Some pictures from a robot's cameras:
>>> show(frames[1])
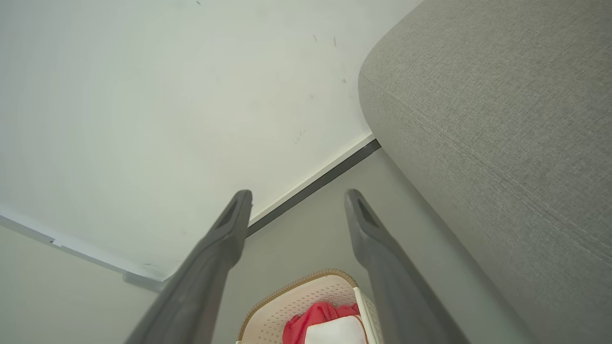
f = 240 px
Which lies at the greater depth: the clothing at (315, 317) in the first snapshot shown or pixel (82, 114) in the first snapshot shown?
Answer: Pixel (82, 114) in the first snapshot shown.
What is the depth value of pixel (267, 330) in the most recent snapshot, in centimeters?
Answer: 53cm.
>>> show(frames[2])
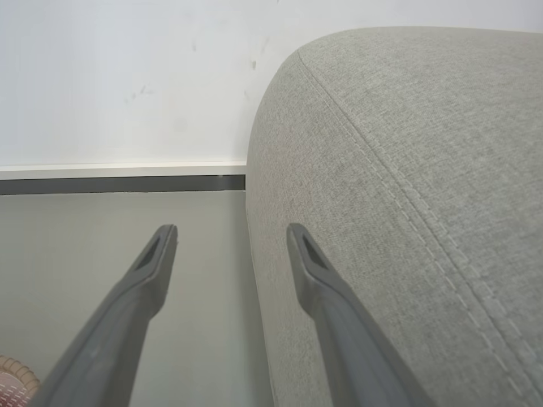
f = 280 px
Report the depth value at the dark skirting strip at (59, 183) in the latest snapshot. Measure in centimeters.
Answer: 50cm.
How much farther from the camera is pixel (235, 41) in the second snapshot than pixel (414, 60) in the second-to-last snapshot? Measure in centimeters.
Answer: 10cm.
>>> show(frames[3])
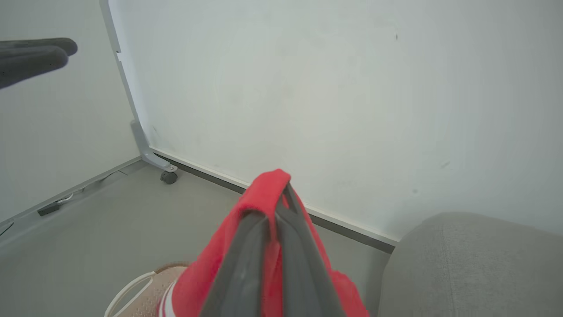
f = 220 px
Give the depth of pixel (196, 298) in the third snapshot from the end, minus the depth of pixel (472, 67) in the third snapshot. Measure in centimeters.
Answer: -32cm.
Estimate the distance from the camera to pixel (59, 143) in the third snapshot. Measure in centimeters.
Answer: 68cm.
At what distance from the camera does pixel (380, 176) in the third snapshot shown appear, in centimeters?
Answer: 57cm.
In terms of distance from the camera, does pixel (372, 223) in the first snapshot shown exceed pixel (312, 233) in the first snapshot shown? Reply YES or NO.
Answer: NO.
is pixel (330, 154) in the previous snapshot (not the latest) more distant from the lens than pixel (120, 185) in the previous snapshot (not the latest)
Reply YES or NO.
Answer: NO.
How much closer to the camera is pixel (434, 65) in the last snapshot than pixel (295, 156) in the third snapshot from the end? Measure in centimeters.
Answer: 31cm.
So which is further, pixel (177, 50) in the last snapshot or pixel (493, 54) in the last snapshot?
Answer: Pixel (177, 50) in the last snapshot.
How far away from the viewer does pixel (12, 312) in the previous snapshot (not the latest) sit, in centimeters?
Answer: 34cm.
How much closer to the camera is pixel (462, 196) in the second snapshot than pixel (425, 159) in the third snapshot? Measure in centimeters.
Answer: 39cm.
